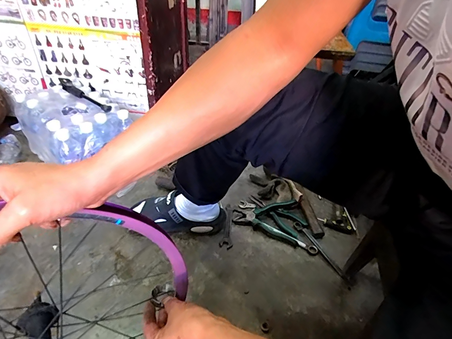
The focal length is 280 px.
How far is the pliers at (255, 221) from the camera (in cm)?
82.7
